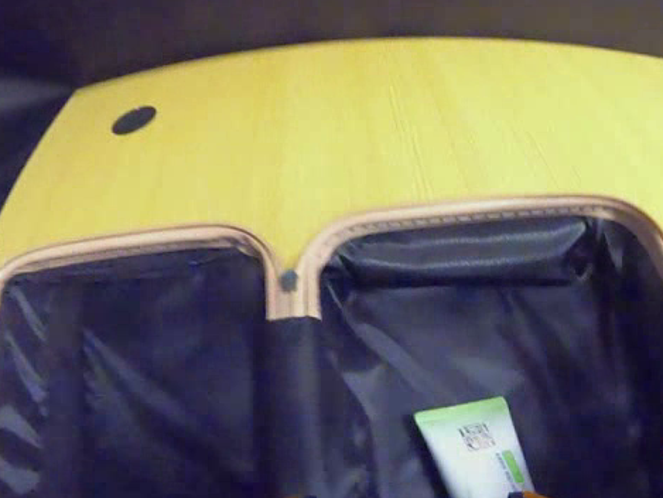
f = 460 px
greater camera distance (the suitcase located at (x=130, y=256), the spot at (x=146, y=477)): suitcase located at (x=130, y=256)
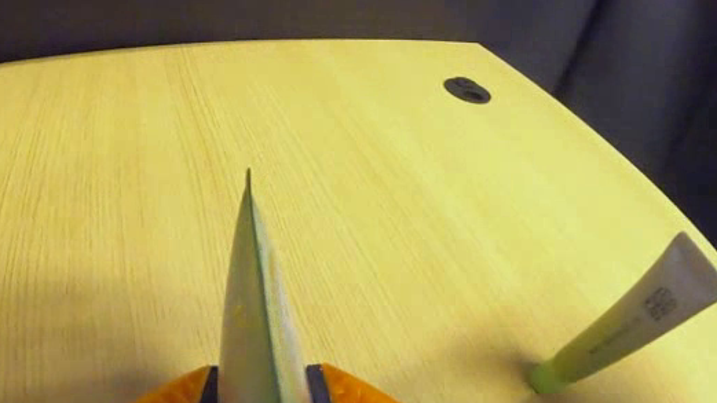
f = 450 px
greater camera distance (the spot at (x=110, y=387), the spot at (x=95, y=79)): spot at (x=95, y=79)
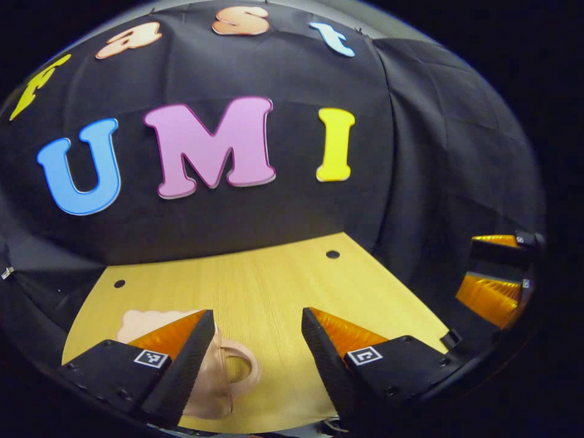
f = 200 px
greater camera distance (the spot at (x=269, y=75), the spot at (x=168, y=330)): spot at (x=269, y=75)
